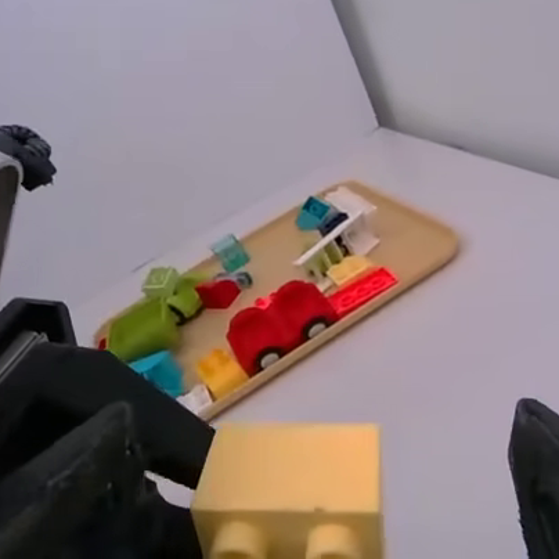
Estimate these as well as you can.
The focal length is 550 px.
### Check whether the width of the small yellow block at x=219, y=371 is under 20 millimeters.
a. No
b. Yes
a. No

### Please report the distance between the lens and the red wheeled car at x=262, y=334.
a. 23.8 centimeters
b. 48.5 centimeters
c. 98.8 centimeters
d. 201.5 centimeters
b. 48.5 centimeters

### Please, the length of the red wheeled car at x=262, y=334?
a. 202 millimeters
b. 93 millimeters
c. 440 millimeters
b. 93 millimeters

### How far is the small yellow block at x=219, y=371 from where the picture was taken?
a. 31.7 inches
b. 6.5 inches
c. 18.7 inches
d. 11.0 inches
c. 18.7 inches

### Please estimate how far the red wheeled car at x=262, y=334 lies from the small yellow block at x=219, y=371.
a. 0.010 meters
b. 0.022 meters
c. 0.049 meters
c. 0.049 meters

